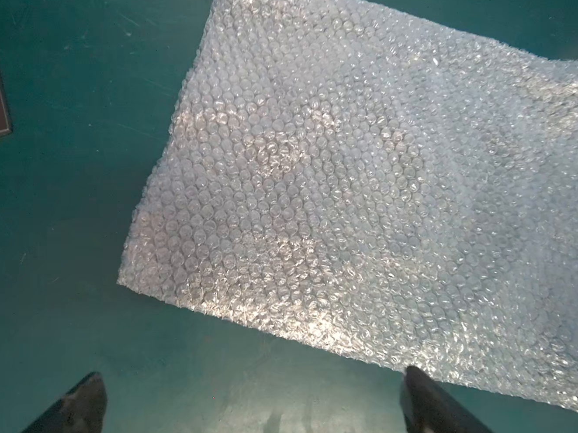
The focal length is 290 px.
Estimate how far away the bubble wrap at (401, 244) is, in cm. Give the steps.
True size: about 30.1 cm
Opposite edges: (366, 361), (467, 33)
Size in the image = sqrt((467 - 366)^2 + (361 - 33)^2) = 343 px
Distance = focal length * true size / size in the image = 290 * 30.1 / 343 = 25.4 cm
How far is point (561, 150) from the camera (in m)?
0.273
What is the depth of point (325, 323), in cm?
21.0
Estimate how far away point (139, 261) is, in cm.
20.1
